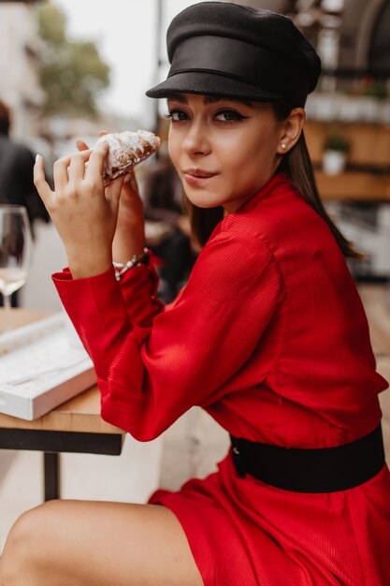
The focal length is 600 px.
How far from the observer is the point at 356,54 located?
1162 cm

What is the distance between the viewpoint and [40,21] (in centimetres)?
3566

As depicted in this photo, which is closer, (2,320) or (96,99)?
(2,320)

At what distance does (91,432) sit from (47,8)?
3969cm

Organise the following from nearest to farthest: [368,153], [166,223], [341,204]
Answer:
1. [166,223]
2. [368,153]
3. [341,204]

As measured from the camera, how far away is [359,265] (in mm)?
7457

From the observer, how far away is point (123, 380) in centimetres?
104

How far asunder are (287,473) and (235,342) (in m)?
0.28

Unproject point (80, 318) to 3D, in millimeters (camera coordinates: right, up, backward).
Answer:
(-203, -46, -1065)

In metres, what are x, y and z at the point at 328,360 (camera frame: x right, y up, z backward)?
(0.24, -0.12, -1.06)

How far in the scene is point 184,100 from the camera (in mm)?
1117

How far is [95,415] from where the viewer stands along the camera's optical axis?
117 cm

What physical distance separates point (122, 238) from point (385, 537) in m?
0.85

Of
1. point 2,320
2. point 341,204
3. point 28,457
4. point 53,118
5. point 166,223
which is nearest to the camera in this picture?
point 2,320

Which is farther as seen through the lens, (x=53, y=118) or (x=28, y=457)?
(x=53, y=118)

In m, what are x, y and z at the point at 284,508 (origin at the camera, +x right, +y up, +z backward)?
(0.16, -0.39, -1.09)

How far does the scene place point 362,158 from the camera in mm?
6953

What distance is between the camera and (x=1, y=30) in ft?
90.1

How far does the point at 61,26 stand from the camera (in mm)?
36219

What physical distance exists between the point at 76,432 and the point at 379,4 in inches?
451

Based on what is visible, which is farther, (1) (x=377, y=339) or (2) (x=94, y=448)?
(1) (x=377, y=339)

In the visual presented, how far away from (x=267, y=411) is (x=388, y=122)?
21.1 ft

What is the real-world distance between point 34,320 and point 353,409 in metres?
1.05
